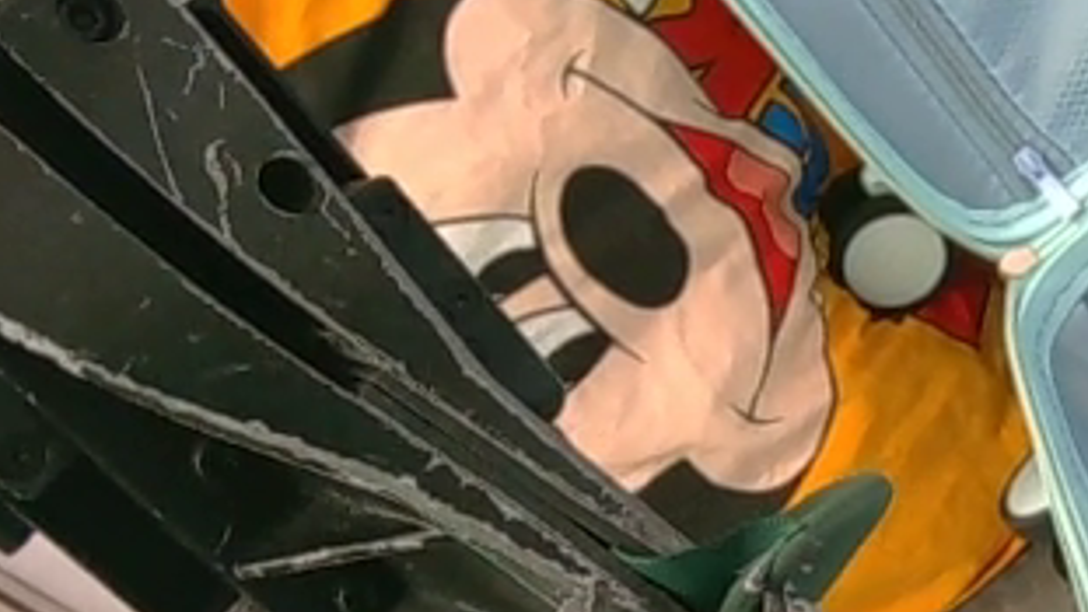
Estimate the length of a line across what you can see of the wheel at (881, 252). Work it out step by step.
Actual size: about 6.4 cm
Opposite edges: (823, 200), (930, 296)
Size in the image = sqrt((930 - 823)^2 + (296 - 200)^2) = 144 px
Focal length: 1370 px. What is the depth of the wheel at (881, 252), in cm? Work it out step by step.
Distance = focal length * actual size / size in the image = 1370 * 6.4 / 144 = 60.9 cm
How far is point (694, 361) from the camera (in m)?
0.56
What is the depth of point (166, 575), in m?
0.20
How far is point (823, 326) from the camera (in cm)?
57.9
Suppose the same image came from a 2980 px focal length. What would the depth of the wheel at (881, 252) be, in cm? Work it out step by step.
Distance = focal length * actual size / size in the image = 2980 * 6.4 / 144 = 132.4 cm
